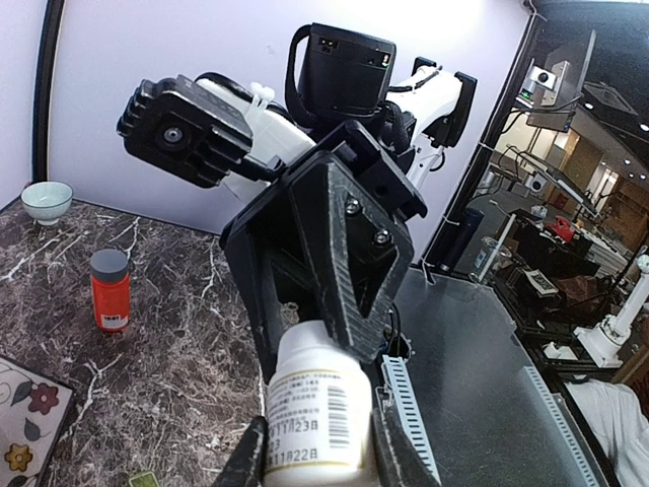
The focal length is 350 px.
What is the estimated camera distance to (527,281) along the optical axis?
2685 millimetres

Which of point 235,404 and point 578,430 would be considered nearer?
point 235,404

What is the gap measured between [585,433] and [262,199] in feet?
2.638

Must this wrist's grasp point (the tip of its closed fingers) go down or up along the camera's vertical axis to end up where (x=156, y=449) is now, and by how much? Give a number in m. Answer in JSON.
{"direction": "down", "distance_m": 0.172}

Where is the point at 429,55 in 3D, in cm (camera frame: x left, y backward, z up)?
(-23.4, -62.1, 39.3)

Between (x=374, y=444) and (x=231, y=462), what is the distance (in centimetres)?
3.7

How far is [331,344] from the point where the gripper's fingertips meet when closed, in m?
0.027

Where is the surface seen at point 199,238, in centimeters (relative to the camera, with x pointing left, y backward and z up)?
(24.0, -68.8, 1.3)

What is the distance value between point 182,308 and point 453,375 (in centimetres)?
48.5

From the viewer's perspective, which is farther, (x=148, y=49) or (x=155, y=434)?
(x=148, y=49)

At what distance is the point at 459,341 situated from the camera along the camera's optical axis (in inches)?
26.26

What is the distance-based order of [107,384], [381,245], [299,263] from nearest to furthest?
[381,245], [299,263], [107,384]

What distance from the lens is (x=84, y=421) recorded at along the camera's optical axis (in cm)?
30.0

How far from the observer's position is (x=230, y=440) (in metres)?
0.356

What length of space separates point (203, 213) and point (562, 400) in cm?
92.7

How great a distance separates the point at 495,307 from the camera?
0.845 metres

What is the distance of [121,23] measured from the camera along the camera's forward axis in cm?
53.8

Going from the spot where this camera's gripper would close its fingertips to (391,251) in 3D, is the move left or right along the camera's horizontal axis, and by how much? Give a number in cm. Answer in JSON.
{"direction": "right", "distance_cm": 3.2}

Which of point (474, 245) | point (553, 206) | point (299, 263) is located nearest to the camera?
point (299, 263)

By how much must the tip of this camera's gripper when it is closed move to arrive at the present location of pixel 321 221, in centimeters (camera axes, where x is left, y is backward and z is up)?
(0.0, -3.6, 6.3)

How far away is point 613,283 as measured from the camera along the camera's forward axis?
9.232 feet

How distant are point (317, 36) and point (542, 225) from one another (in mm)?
3866

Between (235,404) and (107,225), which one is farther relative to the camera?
(107,225)

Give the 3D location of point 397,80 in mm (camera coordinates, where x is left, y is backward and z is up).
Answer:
(-166, -649, 338)

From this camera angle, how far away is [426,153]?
0.487 metres

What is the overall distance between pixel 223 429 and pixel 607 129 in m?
5.673

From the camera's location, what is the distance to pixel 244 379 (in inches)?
17.41
